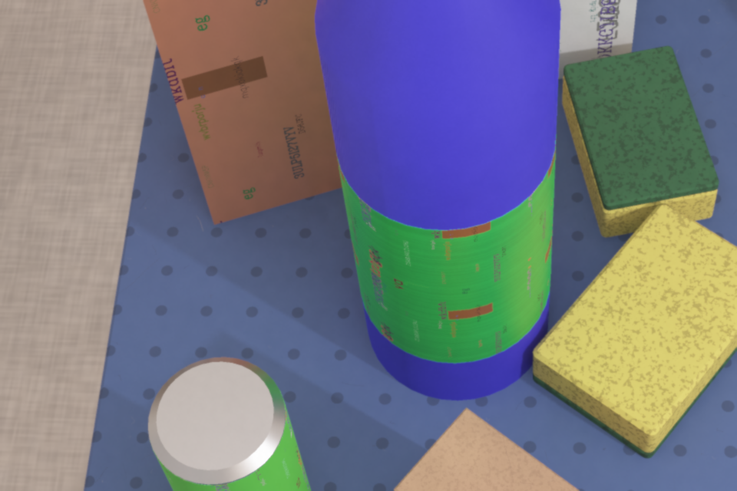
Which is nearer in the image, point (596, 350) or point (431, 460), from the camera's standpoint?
point (431, 460)

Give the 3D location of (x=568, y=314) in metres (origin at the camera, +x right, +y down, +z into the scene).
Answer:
(0.092, 0.032, 0.717)

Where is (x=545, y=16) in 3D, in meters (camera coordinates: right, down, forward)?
(0.061, -0.080, 0.539)

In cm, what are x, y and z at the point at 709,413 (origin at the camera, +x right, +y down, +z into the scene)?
(15.8, 7.8, 71.7)

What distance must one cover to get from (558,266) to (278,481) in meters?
0.221

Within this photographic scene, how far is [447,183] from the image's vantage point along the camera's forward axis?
0.570 metres

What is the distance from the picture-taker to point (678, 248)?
0.730 m

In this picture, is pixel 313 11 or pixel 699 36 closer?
pixel 313 11

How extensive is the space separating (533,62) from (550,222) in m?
0.132

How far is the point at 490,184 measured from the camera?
1.892ft

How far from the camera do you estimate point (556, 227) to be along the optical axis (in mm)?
775

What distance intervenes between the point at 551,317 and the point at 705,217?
94 millimetres

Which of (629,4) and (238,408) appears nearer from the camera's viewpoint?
(238,408)

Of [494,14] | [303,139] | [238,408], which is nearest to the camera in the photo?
[494,14]

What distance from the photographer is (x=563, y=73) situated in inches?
32.14

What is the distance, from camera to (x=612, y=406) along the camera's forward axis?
69.2 cm

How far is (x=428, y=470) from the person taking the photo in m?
0.634

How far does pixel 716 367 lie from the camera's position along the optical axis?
713mm

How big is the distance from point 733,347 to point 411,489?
7.21 inches

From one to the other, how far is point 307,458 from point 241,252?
0.118 m

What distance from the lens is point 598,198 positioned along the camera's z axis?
756mm

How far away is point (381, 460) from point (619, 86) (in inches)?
8.78

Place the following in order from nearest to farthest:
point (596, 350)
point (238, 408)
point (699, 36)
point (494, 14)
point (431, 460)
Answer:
point (494, 14), point (238, 408), point (431, 460), point (596, 350), point (699, 36)
